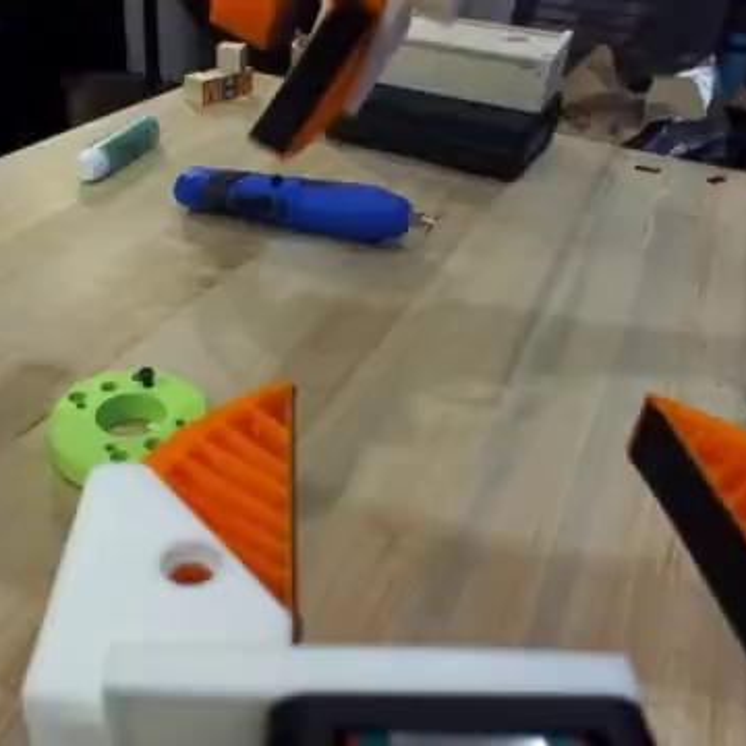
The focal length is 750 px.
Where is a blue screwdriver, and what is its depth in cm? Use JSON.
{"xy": [349, 210], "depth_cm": 61.8}
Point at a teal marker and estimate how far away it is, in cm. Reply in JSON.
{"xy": [133, 141], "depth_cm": 76.2}
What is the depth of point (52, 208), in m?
0.670
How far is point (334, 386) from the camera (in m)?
0.477
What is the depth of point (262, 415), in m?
0.172
